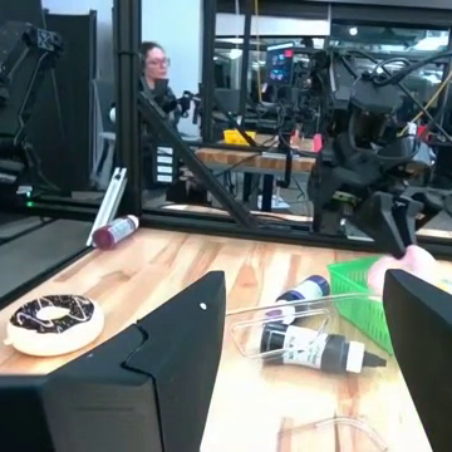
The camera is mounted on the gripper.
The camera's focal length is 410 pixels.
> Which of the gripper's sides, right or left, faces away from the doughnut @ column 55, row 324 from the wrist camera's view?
Right
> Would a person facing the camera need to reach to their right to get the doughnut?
Yes
